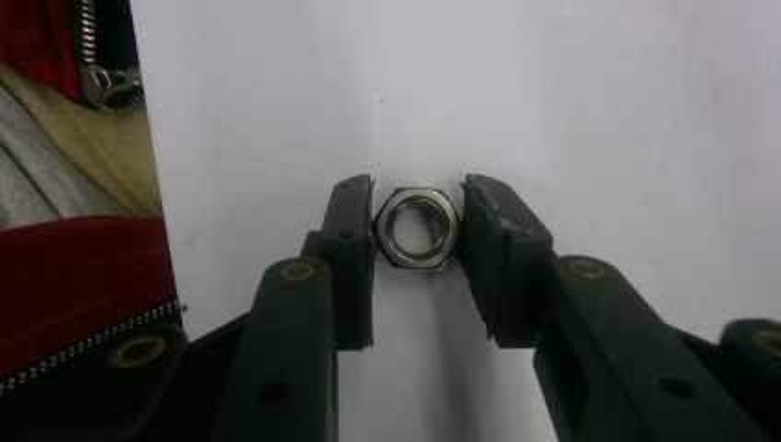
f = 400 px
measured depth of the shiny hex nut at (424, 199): 4 inches
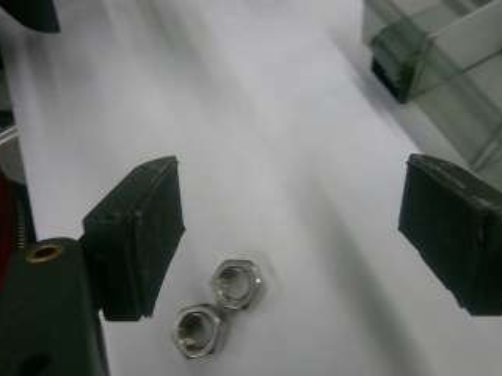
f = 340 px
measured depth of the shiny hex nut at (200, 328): 6 inches
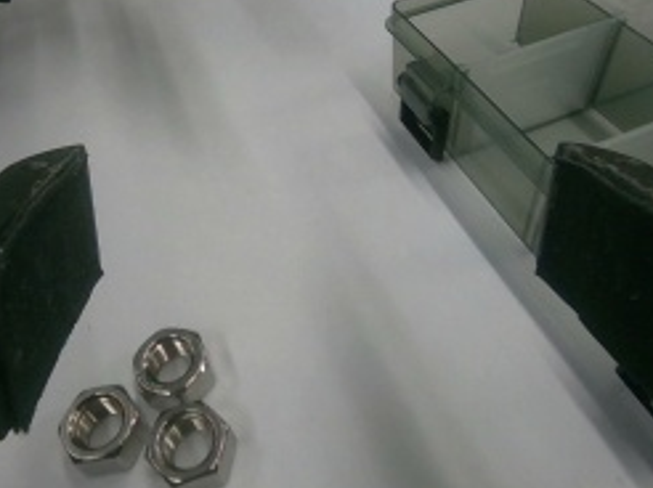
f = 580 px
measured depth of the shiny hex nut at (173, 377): 7 inches
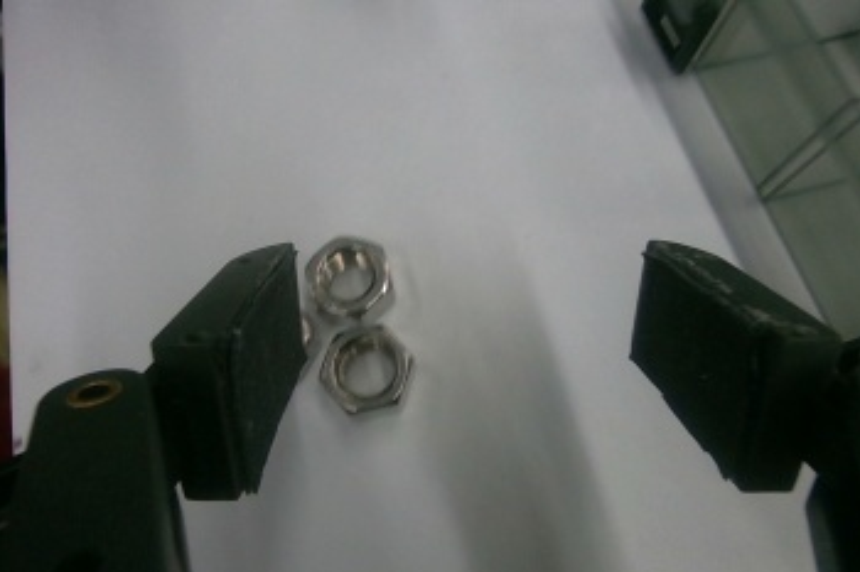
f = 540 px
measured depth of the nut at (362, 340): 5 inches
